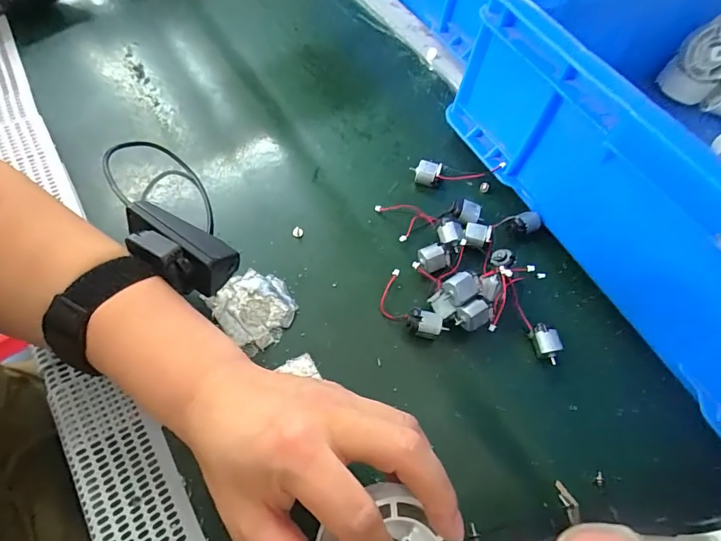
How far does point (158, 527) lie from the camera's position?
23.9 centimetres

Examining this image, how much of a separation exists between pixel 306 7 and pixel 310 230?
330mm

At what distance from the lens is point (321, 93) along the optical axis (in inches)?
17.62

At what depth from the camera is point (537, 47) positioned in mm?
283

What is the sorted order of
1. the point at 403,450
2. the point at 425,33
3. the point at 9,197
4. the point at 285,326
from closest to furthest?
the point at 403,450, the point at 9,197, the point at 285,326, the point at 425,33

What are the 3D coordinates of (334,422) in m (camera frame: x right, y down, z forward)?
(-0.011, 0.064, 0.180)

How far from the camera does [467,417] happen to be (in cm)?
28.9

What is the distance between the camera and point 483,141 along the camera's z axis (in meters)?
0.379

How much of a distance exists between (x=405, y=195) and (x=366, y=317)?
0.394 ft

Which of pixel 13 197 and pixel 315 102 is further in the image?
pixel 315 102

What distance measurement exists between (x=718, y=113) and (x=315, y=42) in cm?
43.8

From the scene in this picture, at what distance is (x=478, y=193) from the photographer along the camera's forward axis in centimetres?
37.9

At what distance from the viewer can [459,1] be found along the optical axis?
1.400ft

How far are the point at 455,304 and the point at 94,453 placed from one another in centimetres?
24.1

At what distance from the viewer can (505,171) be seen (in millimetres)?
358

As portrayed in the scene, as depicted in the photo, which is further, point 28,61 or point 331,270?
point 28,61

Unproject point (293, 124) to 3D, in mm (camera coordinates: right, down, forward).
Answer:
(-65, -143, 424)

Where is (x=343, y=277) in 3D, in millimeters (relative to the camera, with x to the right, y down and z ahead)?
(-13, 6, 335)

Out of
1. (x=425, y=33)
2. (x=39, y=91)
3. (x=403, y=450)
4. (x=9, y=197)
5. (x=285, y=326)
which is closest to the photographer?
(x=403, y=450)

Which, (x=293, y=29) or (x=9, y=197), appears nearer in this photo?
(x=9, y=197)

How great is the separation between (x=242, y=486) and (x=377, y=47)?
18.09 inches

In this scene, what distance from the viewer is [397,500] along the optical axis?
0.183 meters

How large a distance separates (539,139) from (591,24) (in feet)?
0.565
